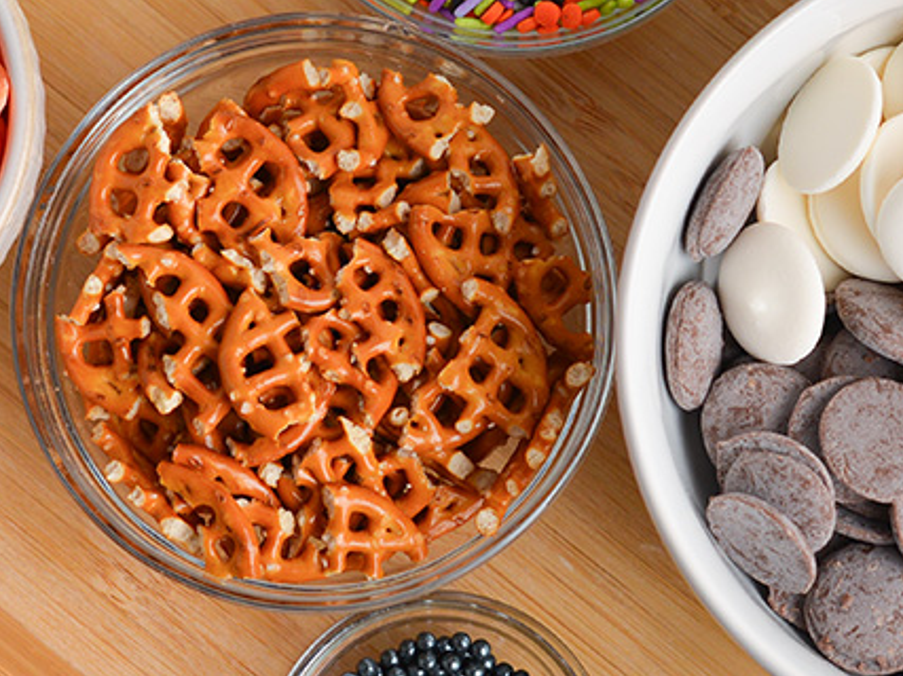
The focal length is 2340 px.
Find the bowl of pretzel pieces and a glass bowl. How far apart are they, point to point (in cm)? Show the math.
Bowl of pretzel pieces: pixel (316, 315), depth ≈ 42.7 cm
Glass bowl: pixel (72, 265), depth ≈ 45.4 cm
Difference across the image ≈ 4.9 cm
Depth difference = 45.4 - 42.7 = 2.7 cm
Distance = sqrt(difference across the image^2 + depth difference^2) = sqrt(4.9^2 + 2.7^2) = 5.6 cm
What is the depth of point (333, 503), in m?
0.42
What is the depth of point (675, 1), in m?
0.45
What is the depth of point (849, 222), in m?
0.43
